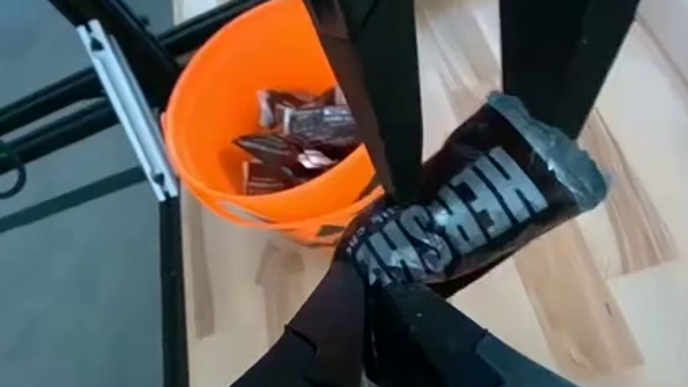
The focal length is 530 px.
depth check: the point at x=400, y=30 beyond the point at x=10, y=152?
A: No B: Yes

A

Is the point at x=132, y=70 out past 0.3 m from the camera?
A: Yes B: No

A

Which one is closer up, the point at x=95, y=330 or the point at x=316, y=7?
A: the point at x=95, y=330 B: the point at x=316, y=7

B

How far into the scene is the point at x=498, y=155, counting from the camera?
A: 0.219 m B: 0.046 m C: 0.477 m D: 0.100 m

D

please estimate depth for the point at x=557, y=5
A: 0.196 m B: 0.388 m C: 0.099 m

C

